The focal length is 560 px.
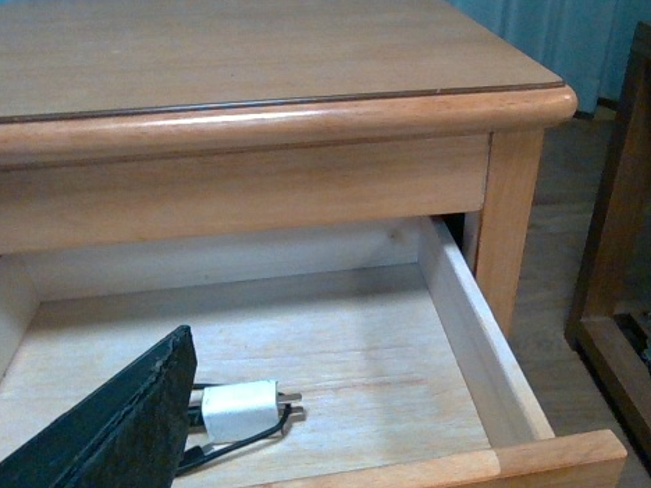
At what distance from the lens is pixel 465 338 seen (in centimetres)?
37.2

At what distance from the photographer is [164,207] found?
0.358 meters

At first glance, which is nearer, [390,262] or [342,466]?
[342,466]

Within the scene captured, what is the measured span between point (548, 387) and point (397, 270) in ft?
1.442

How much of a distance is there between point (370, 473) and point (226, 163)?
7.90 inches

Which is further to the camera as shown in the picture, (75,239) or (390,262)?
(390,262)

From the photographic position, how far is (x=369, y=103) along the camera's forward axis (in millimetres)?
328

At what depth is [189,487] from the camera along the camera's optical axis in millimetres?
336

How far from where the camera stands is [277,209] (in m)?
0.366

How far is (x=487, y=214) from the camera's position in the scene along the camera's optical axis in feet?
1.267

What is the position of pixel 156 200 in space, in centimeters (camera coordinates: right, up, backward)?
(-10.5, 2.7, -35.5)

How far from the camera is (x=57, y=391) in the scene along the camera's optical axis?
40.8cm

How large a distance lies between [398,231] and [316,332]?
112mm

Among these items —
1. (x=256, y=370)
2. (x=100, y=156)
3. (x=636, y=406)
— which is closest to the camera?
(x=100, y=156)

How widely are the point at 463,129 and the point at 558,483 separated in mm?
206

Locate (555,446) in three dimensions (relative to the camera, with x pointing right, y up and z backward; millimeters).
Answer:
(94, -83, -223)

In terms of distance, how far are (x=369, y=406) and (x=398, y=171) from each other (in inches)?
6.20

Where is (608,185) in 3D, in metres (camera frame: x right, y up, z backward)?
(0.379, 0.078, -0.712)

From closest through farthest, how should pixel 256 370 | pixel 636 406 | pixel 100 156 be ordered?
1. pixel 100 156
2. pixel 256 370
3. pixel 636 406

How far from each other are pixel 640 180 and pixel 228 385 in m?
0.608

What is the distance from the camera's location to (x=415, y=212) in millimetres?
380

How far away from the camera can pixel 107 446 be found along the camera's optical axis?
0.076m
